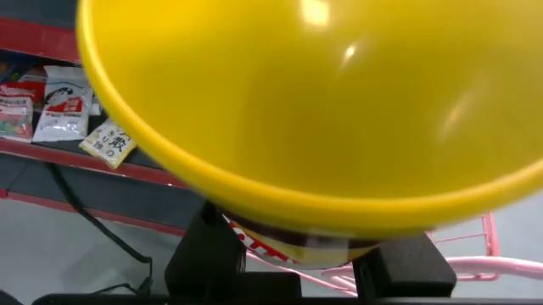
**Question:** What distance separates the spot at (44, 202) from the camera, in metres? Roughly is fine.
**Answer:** Maybe 1.08 metres.

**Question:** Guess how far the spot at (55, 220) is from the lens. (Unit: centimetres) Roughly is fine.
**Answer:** 110 centimetres.

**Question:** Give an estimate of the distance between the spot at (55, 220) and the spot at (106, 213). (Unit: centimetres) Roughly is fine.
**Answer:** 25 centimetres or so.

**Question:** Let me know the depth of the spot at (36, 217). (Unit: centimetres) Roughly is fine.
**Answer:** About 111 centimetres from the camera.

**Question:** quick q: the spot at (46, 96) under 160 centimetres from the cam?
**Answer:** Yes

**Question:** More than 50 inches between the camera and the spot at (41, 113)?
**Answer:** No

